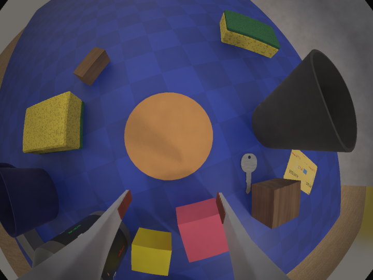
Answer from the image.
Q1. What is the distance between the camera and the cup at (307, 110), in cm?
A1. ~7.1 centimetres

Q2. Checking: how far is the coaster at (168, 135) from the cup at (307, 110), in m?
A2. ~0.131 metres

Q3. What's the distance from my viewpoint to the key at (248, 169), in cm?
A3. ~15.6 centimetres

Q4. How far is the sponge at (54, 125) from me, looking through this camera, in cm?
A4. ~10.5 centimetres

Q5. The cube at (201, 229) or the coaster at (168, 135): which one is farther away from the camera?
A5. The coaster

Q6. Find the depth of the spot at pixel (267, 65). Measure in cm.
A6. ~18.9 centimetres

